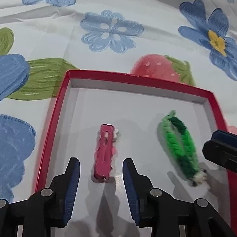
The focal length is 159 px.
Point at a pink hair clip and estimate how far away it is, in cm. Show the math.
Position in the image: (104, 151)
Endpoints: (99, 182), (109, 124)
Size in pixels = √((109 − 99)² + (182 − 124)²) = 59 px
Physical size ≈ 6.0 cm
Depth = focal length × physical size ÷ size in pixels = 159 × 6.0 ÷ 59 = 16.2 cm
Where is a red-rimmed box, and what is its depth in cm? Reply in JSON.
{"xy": [221, 118], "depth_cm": 17.0}
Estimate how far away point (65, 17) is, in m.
0.23
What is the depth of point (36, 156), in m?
0.14
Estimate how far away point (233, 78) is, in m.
0.26
